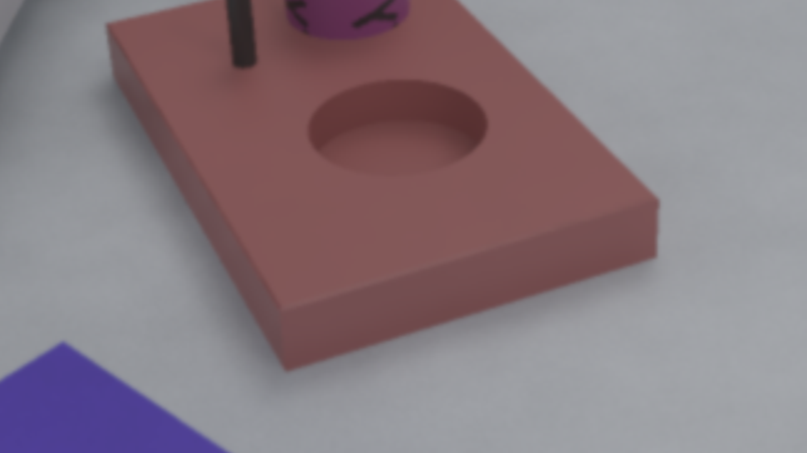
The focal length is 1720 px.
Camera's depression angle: 36 degrees
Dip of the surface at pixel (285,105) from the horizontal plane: 0 degrees
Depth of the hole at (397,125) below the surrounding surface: 0.9 centimetres
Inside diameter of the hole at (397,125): 3.1 centimetres
